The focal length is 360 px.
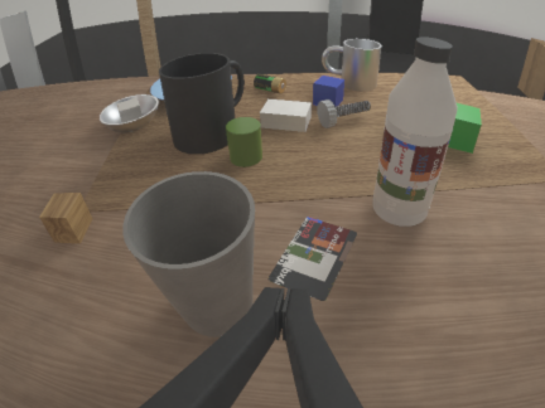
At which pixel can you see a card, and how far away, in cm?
(313,258), 31.7 cm

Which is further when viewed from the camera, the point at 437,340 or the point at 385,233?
the point at 385,233

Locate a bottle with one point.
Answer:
[415,136]

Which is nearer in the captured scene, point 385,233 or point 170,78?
point 385,233

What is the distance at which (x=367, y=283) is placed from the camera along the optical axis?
0.960 feet

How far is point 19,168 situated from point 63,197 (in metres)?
0.212

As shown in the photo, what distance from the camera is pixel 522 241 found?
30.6 centimetres

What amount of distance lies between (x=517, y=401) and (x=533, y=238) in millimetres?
188

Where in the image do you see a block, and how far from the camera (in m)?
(66, 218), 0.318 m

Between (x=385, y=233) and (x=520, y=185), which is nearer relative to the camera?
(x=385, y=233)

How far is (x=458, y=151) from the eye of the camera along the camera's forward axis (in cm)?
42.8

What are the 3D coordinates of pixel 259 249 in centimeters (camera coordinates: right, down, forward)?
(-1.3, 4.3, 32.9)

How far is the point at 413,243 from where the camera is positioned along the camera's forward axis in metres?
0.321

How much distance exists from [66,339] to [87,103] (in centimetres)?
49.1

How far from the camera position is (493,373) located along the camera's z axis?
0.214 metres

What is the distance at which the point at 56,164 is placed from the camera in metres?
0.459

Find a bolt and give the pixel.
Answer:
(332, 112)

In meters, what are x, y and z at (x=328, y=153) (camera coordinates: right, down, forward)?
(0.070, -0.064, 0.437)

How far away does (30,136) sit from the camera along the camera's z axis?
1.743 feet

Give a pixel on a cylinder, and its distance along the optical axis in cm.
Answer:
[244,141], 39.8 cm

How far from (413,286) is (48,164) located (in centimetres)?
50.6

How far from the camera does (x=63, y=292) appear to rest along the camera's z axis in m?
0.297

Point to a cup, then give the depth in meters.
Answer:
[196, 233], 0.273 meters
